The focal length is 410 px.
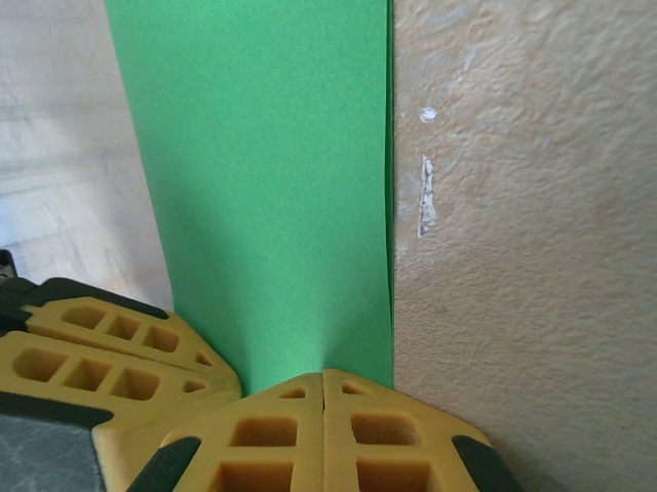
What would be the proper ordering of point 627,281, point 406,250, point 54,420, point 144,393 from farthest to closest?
point 144,393 → point 54,420 → point 406,250 → point 627,281

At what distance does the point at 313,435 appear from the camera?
0.212 ft

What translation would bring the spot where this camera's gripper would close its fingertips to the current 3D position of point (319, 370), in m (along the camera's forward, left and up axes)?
(0.000, 0.002, 0.004)

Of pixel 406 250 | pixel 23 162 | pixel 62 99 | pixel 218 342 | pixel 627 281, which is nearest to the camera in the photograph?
pixel 627 281

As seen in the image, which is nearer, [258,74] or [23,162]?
[258,74]

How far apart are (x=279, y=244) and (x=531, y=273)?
2.07 inches

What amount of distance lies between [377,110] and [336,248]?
0.088 feet

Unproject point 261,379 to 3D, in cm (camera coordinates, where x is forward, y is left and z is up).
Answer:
(11.7, 1.9, -3.9)

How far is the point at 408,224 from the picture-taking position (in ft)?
0.209

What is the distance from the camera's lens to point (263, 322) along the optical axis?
0.106 meters

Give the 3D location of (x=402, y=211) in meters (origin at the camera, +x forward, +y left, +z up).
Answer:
(0.064, -0.012, 0.005)

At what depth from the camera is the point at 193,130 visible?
10.2 cm

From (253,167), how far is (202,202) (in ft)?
0.095

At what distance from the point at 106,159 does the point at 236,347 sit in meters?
0.097

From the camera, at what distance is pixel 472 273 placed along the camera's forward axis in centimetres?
5.8

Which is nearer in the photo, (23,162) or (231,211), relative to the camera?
(231,211)

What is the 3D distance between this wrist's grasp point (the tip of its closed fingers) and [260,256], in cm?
3.5

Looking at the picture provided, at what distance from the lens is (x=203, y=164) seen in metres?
0.103

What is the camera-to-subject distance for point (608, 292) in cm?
4.6

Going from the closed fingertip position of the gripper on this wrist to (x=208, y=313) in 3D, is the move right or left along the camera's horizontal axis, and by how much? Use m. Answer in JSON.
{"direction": "left", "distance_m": 0.039}

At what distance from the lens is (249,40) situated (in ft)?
0.251

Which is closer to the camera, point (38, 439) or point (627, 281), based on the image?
point (627, 281)

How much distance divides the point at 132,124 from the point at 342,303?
9.8 centimetres

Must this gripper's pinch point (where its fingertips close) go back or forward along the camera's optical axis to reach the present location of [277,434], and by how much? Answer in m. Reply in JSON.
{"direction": "back", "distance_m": 0.020}

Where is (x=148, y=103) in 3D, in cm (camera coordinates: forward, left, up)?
(11.7, 5.2, 4.1)

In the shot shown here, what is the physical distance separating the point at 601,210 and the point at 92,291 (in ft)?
0.459

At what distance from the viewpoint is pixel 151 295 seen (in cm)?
17.2
